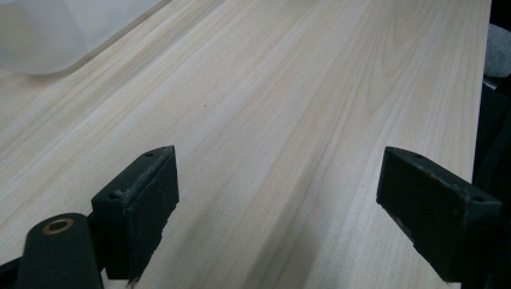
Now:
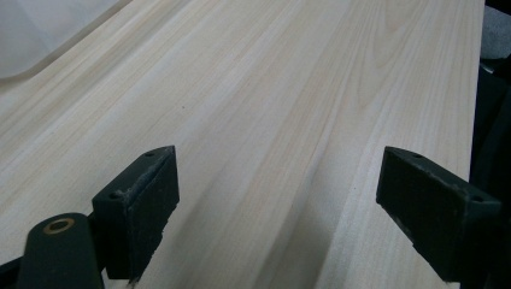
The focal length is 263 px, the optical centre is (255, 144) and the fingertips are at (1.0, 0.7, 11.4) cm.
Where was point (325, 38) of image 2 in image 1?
[337, 48]
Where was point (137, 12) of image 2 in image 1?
[165, 19]
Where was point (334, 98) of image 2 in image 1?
[344, 102]
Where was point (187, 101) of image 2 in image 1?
[208, 101]
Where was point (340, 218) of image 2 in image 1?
[349, 213]
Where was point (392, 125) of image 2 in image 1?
[398, 130]
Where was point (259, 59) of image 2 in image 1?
[276, 65]
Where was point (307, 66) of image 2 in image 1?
[320, 73]
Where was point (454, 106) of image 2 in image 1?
[459, 115]
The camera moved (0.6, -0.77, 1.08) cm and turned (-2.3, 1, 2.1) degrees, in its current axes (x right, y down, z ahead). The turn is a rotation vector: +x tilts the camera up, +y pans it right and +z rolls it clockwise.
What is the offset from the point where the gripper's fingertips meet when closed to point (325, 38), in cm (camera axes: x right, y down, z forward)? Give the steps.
Match in image 1: (337, 48)
Lens distortion: small
Without the rotation = (337, 48) rotated by (2.3, -1, -2.1) degrees = (329, 33)
Shift in y = 33 - 38 = -5 px, too small to triangulate
Estimated depth ~ 18.4 cm
Right of the camera = (x - centre x) * depth / focal length = (325 - 255) * 18.4 / 263 = 4.9 cm
Down from the camera = (y - centre y) * depth / focal length = (38 - 144) * 18.4 / 263 = -7.4 cm
Offset = (right, down, depth) - fingertips = (4.9, -7.4, 18.4) - (1.0, 0.7, 11.4) = (3.9, -8.1, 7.0) cm
Between the fingers? no
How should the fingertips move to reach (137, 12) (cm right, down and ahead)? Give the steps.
Match in image 1: (165, 19)
Lens distortion: small
Without the rotation = (165, 19) rotated by (2.3, -1, -2.1) degrees = (153, 9)
Shift in x = 153 - 137 = 16 px
Pixels from centre = 153 - 255 = -102 px
Depth = (focal length * move right - pixels from centre * move ahead) / shift = (263 * 0.6 - (-102) * 1.08) / 16 = (157.8 - (-110.16)) / 16 = 267.96 / 16 = 16.7 cm
Right of the camera ~ -7.6 cm
Down from the camera ~ -8.5 cm
Offset = (right, down, depth) - fingertips = (-7.6, -8.5, 16.7) - (1.0, 0.7, 11.4) = (-8.6, -9.2, 5.3) cm
Between the fingers? no
